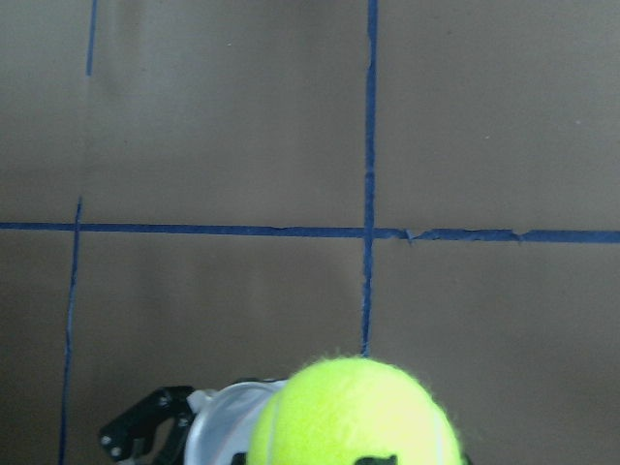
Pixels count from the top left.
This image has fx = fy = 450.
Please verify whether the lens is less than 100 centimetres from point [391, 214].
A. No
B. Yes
B. Yes
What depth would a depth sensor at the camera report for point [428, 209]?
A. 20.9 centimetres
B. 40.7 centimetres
B. 40.7 centimetres
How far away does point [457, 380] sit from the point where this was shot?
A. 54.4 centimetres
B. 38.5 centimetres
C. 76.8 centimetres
B. 38.5 centimetres
